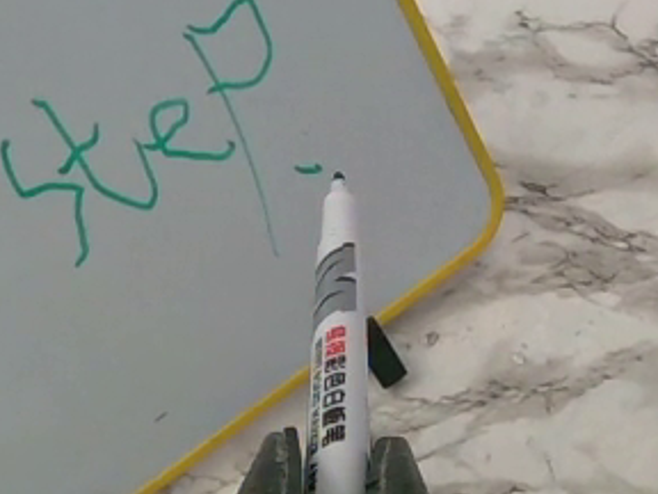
Find the depth of the point at (634, 197).
(A) 410 mm
(B) 149 mm
(C) 247 mm
(D) 90 mm
=> A
The point at (147, 42) is how far from the point at (382, 76)?
(A) 89 mm
(B) 164 mm
=> A
How far into the scene is the point at (108, 28), counting from the camera?
(A) 564 mm
(B) 175 mm
(C) 314 mm
=> C
Estimate the distance from the camera to the point at (12, 197).
(A) 520 mm
(B) 1367 mm
(C) 321 mm
(D) 843 mm
=> C
What's the distance from my viewpoint to the point at (81, 483)?
(A) 680 mm
(B) 366 mm
=> B
What distance is the point at (252, 33) from the camera at?
(A) 331 mm
(B) 540 mm
=> A
